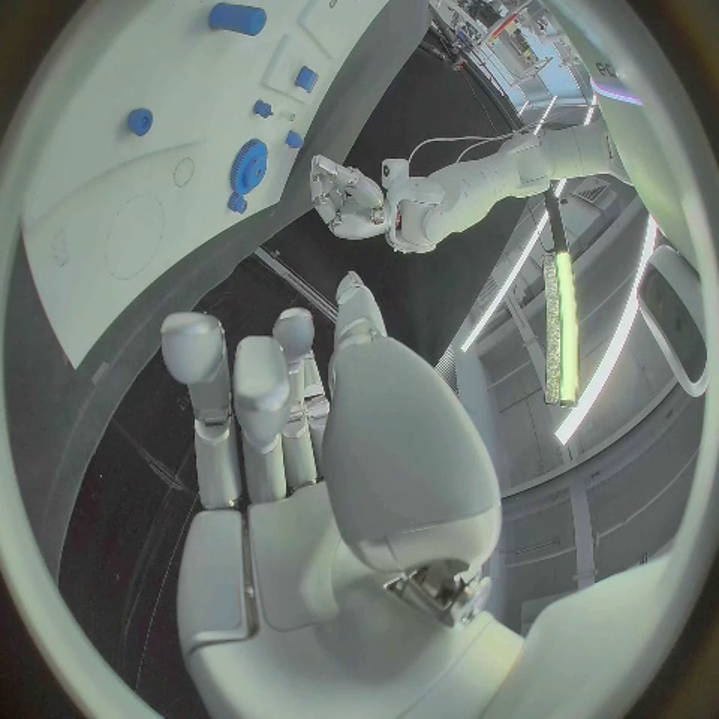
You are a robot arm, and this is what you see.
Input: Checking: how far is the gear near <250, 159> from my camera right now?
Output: 17.9 cm
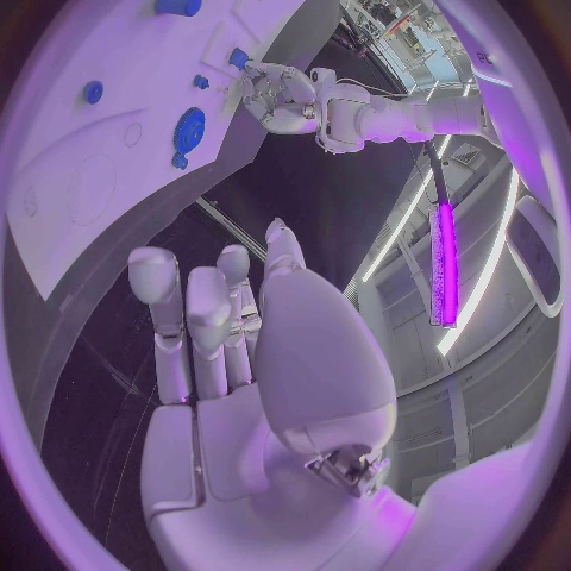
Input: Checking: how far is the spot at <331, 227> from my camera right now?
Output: 122.8 cm
